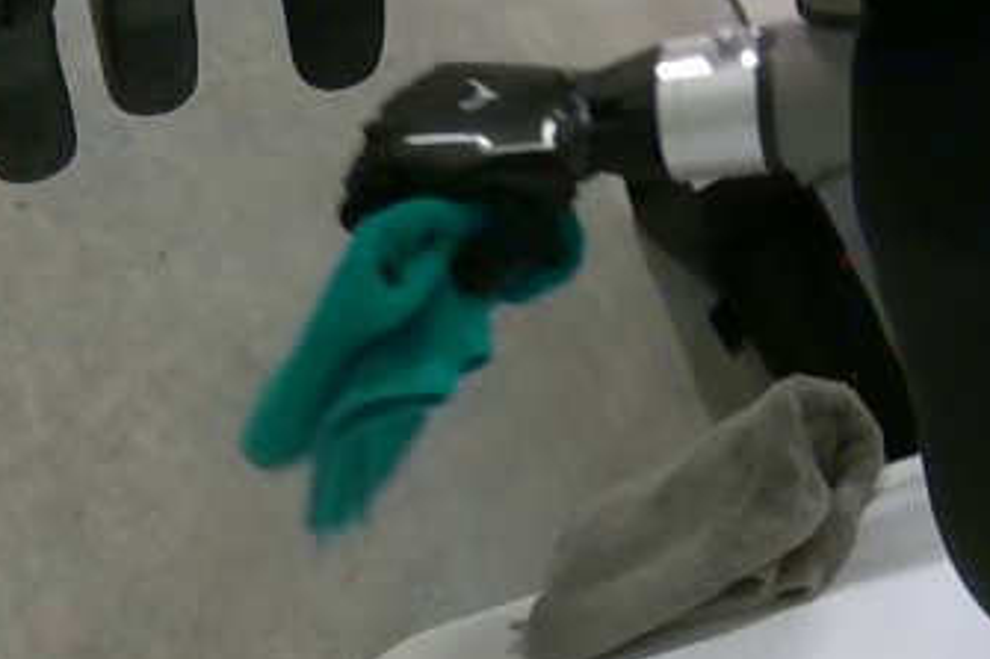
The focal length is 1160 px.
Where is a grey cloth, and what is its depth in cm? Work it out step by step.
Position in the image: (740, 524)
Opposite edges: (656, 472), (743, 609)
Apparent size = sqrt((743 - 656)^2 + (609 - 472)^2) = 162 px
True size: about 9.2 cm
Depth = focal length * true size / apparent size = 1160 * 9.2 / 162 = 65.9 cm
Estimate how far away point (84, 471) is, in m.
0.846
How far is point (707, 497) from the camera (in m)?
0.640
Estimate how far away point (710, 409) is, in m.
1.722
